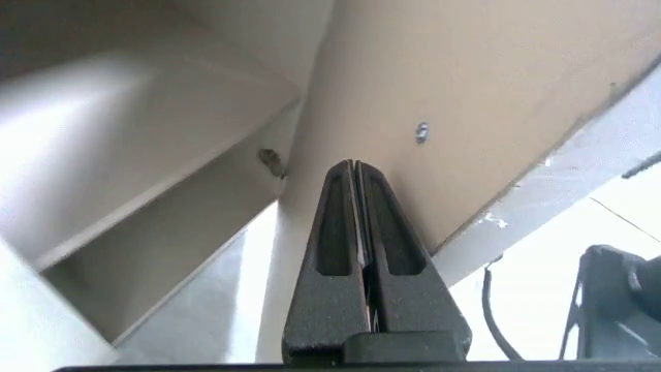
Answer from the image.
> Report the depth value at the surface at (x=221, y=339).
Approximately 27.0 in.
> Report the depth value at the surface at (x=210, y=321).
Approximately 27.3 in.
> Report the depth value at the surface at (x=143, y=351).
Approximately 24.1 in.
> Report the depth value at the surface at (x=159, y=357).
Approximately 24.4 in.
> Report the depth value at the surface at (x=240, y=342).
Approximately 27.4 in.
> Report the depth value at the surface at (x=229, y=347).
Approximately 26.8 in.
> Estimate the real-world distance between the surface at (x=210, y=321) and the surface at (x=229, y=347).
Somewhere around 2.6 in.
